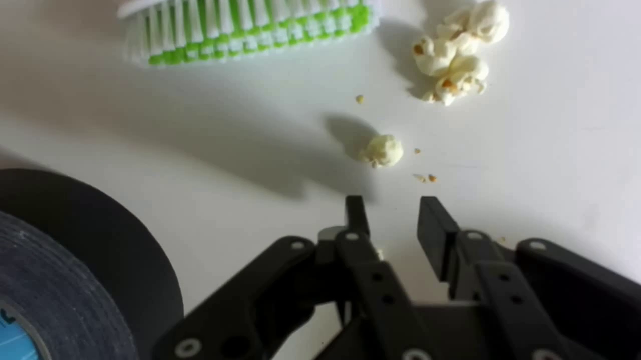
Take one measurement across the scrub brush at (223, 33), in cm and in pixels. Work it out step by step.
Real span ≈ 9.6 cm
Edges: (126, 33), (366, 33)
Span in pixels = 366 − 126 = 240 px
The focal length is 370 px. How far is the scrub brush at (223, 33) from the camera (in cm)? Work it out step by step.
Depth = focal length × real span / span in pixels = 370 × 9.6 / 240 = 14.8 cm
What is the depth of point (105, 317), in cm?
14.9
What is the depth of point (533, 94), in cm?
17.1
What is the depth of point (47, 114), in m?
0.180
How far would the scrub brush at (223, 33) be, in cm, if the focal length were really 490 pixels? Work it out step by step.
Depth = focal length × real span / span in pixels = 490 × 9.6 / 240 = 19.6 cm
